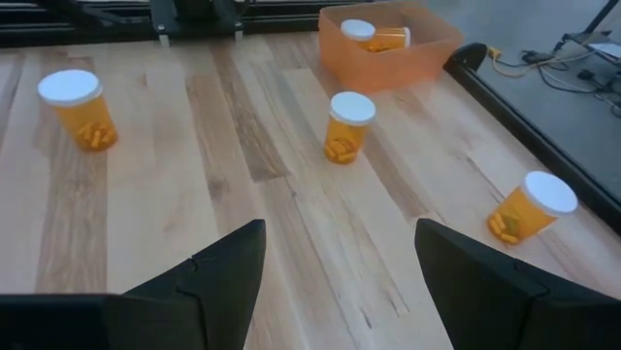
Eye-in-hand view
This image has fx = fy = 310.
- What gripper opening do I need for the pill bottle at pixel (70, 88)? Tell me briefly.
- 46 mm wide.
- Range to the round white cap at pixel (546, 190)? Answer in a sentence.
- The depth is 274 mm.
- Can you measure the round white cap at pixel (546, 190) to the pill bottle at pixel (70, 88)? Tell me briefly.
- 428 mm
